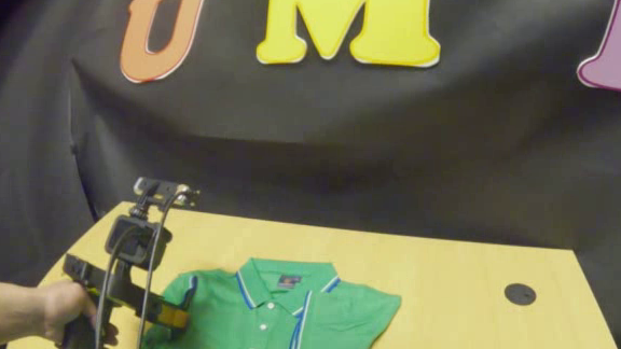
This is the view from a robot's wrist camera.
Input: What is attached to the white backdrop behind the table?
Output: The backdrop is black rather than white, and colourful letters are attached to it.
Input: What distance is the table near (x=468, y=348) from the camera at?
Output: 0.35 m
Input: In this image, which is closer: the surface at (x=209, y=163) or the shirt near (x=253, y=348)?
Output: the shirt near (x=253, y=348)
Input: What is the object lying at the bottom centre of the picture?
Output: A green polo shirt
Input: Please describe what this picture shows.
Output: A hand holds a black gripper device beside a green collared shirt on a light wooden table, with a black backdrop bearing colourful letters behind it.
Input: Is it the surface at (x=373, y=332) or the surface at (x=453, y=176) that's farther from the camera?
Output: the surface at (x=453, y=176)
